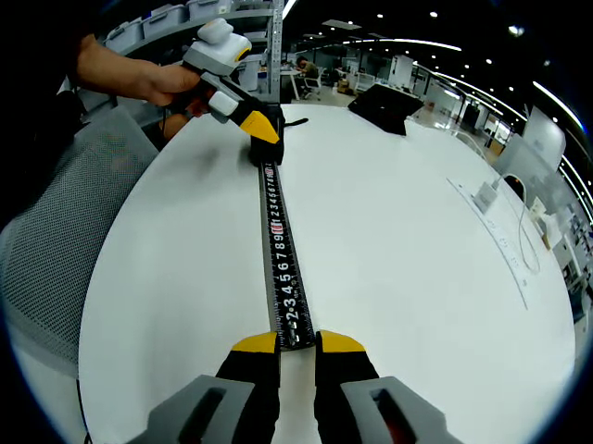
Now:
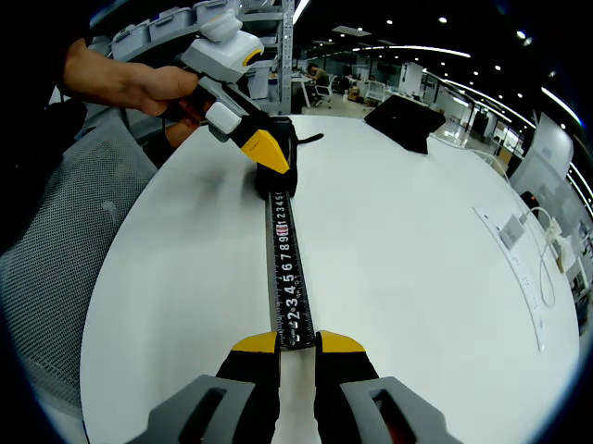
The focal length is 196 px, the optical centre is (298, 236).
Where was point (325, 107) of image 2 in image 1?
[314, 99]
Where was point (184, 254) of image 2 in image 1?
[188, 210]
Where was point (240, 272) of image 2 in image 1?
[236, 218]
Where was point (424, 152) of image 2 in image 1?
[403, 133]
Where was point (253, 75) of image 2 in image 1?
[243, 69]
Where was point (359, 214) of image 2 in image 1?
[337, 177]
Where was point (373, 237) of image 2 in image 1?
[348, 193]
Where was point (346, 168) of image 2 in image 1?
[327, 145]
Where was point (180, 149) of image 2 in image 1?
[179, 134]
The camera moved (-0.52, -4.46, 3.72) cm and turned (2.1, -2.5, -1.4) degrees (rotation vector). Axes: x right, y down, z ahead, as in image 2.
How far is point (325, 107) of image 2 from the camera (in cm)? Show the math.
In image 1: (314, 99)
Lens distortion: too large to triangulate
Estimated depth ≈ 356.0 cm
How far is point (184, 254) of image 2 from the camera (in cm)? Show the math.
In image 1: (188, 210)
Lens distortion: too large to triangulate
Estimated depth ≈ 17.1 cm
